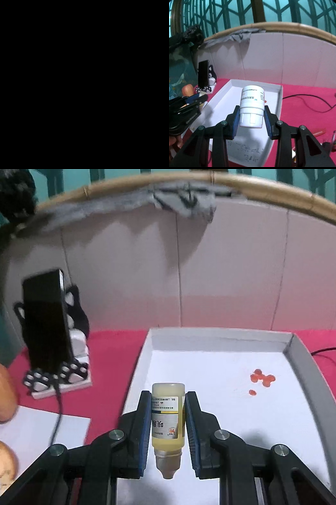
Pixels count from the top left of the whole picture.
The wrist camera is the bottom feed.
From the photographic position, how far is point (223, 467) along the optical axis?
0.061 metres

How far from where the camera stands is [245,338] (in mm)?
307

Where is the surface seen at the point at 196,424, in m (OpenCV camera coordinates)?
(0.013, 0.040, 0.085)

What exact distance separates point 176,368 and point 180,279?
149 mm

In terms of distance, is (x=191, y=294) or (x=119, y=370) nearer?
(x=119, y=370)

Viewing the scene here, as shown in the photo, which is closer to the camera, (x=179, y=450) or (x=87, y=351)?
(x=179, y=450)

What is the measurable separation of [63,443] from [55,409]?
2.30 inches

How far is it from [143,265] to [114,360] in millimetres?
165

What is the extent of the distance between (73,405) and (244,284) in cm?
34.0

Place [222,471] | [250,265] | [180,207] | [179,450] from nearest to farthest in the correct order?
[222,471] → [179,450] → [180,207] → [250,265]

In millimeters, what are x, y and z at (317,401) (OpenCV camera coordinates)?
(203, 83, 202)

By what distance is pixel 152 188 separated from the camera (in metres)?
0.254

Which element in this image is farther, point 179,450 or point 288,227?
point 288,227

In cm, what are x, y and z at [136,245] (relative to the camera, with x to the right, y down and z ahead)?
(-5.1, -14.9, 29.6)

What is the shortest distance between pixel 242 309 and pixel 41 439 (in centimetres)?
39.1

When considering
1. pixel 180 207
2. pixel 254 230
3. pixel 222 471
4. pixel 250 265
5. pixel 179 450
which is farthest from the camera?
pixel 250 265

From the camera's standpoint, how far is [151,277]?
32.7cm

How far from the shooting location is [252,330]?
300 mm

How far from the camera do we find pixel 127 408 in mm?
195

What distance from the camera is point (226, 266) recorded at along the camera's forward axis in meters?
0.315

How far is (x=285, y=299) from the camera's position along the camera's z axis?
13.51 inches

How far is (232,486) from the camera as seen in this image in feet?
0.155

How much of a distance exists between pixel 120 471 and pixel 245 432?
184mm
